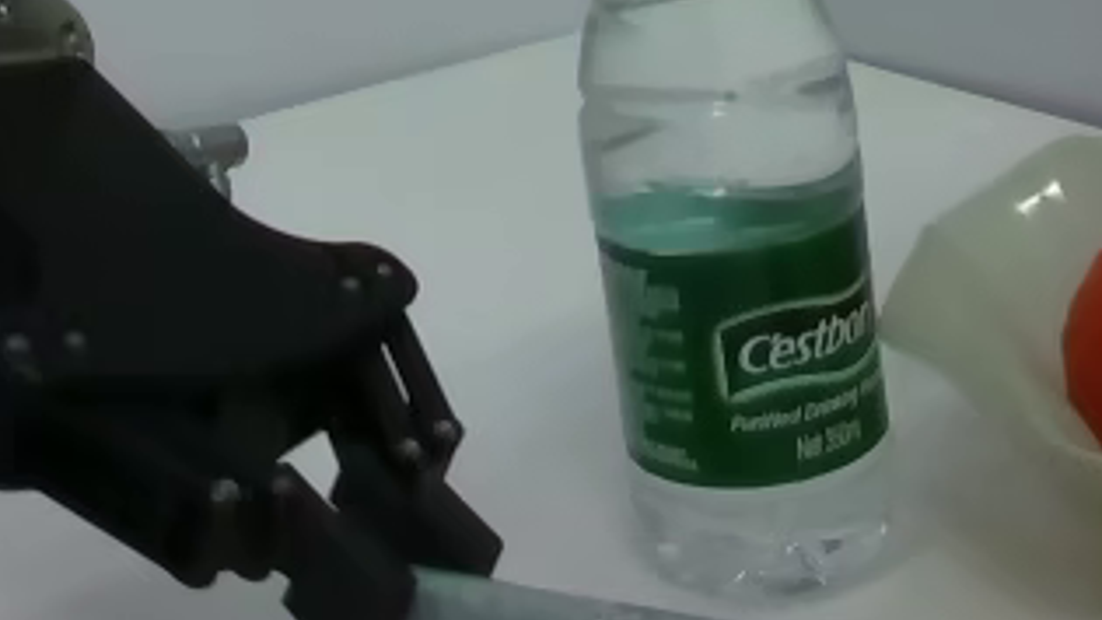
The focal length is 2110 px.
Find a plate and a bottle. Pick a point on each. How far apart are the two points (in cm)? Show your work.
Plate: at (1016, 274), depth ≈ 51.3 cm
Bottle: at (732, 239), depth ≈ 43.6 cm
Gap across the image ≈ 7.8 cm
Depth gap = 51.3 - 43.6 = 7.7 cm
Total distance = √(gap across the image² + depth gap²) = √(7.8² + 7.7²) = 11.0 cm
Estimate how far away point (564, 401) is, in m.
0.580
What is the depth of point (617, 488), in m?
0.524
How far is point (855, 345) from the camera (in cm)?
45.0
